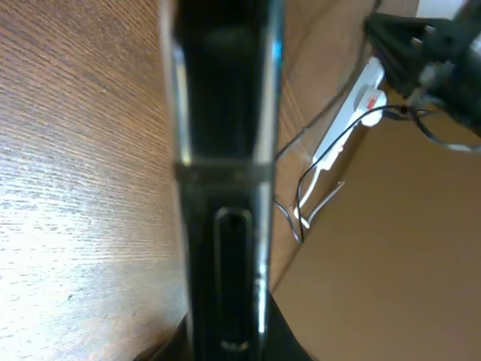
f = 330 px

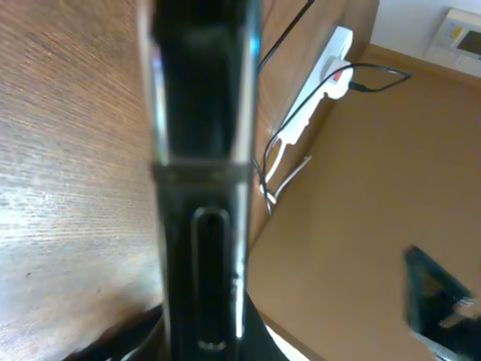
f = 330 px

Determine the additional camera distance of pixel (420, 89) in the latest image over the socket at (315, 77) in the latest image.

Around 358 millimetres deeper.

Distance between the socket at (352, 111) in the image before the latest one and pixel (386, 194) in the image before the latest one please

approx 434 millimetres

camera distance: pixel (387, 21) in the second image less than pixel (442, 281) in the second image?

no

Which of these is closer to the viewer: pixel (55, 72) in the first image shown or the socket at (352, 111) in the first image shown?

The nearer one is pixel (55, 72) in the first image shown.

